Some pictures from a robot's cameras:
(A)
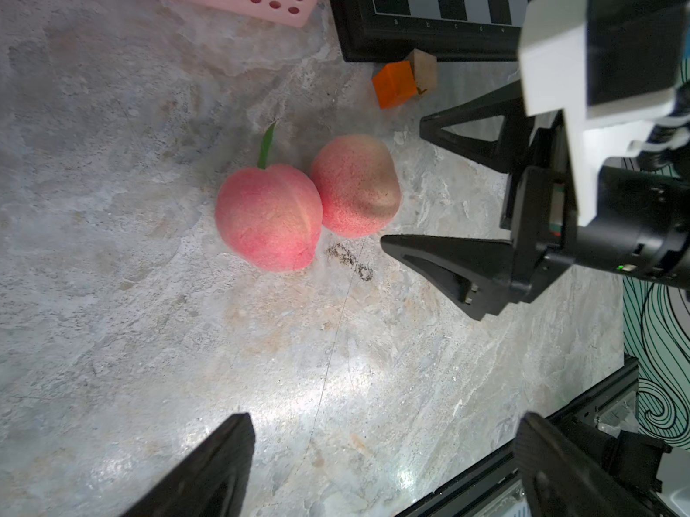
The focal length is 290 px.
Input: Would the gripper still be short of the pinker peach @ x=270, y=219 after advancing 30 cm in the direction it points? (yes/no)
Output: No
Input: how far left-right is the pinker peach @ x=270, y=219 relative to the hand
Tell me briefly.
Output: Maybe 7.7 cm left.
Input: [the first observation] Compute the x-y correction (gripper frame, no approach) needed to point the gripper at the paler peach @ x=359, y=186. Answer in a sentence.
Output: Move 1.8 cm left and 3.2 cm up to align with the paler peach @ x=359, y=186.
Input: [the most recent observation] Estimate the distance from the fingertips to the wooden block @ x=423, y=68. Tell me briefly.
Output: I'd put it at 31.7 cm.
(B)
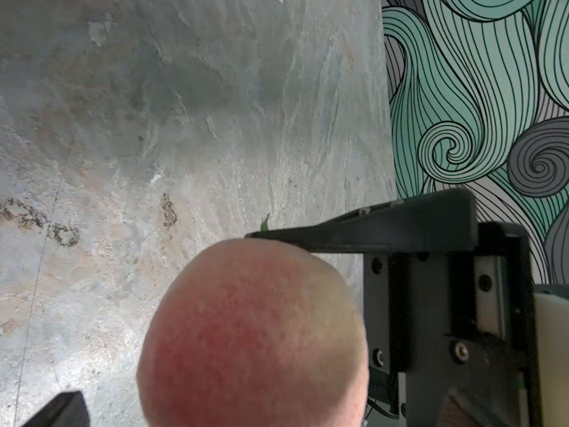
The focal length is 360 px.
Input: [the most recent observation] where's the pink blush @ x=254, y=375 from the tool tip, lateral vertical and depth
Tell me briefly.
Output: Roughly 0.2 cm left, 0.7 cm up and 0.3 cm forward.
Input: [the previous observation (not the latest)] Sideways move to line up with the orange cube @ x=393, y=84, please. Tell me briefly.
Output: Best guess: 1.2 cm right.
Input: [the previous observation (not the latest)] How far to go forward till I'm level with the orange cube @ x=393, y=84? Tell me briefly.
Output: Around 27.1 cm forward.
